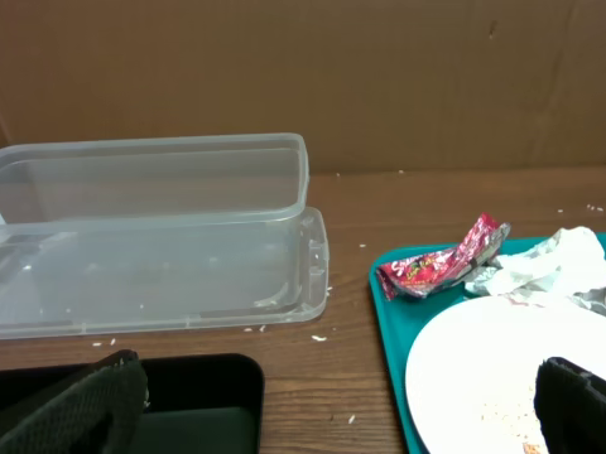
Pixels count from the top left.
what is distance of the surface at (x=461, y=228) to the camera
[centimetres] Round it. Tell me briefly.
46 cm.
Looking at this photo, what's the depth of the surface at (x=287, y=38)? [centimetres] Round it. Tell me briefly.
Roughly 53 cm.
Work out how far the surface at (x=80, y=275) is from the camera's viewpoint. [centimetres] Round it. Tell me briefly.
Depth: 39 cm.
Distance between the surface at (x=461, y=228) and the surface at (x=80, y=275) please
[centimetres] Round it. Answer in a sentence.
I'd say 39 cm.
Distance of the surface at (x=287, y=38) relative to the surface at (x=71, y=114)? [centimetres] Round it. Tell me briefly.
Looks like 31 cm.
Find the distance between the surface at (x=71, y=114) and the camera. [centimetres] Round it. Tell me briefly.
Roughly 59 cm.
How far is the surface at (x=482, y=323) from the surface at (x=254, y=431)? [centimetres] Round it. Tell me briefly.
Approximately 18 cm.
